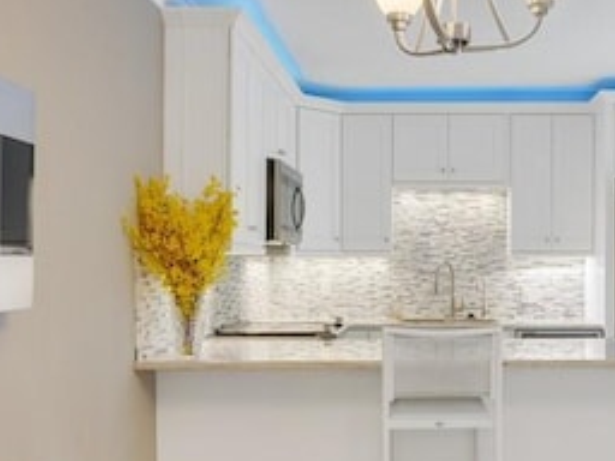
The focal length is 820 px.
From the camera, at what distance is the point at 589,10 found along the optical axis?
3.89 metres

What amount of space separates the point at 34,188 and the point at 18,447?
758 millimetres

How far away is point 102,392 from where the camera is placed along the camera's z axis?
3106 millimetres

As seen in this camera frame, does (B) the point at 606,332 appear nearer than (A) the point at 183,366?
No

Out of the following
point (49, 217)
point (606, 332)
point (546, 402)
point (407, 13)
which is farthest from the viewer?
point (606, 332)

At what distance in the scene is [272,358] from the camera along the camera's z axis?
11.3ft

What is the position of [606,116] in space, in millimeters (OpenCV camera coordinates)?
(2001, -763, 5300)

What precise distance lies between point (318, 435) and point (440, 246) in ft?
9.12

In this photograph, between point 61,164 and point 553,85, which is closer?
point 61,164

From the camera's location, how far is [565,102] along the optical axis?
18.8 ft

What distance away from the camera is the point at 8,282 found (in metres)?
2.29

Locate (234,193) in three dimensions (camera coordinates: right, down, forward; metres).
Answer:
(-0.31, -0.16, 3.79)

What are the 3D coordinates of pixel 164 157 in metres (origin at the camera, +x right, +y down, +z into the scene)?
(-0.62, -0.32, 3.82)

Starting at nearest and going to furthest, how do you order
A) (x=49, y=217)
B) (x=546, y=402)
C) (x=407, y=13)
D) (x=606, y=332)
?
(x=407, y=13), (x=49, y=217), (x=546, y=402), (x=606, y=332)

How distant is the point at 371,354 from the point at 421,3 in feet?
6.67

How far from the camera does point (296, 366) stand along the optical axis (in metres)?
3.33

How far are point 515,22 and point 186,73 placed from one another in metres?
1.66

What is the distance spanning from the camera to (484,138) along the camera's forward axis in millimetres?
5731

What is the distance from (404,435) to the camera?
3.52 metres

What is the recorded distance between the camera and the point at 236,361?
11.3 ft

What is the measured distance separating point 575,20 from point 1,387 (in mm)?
3139

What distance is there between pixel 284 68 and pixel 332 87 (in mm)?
896
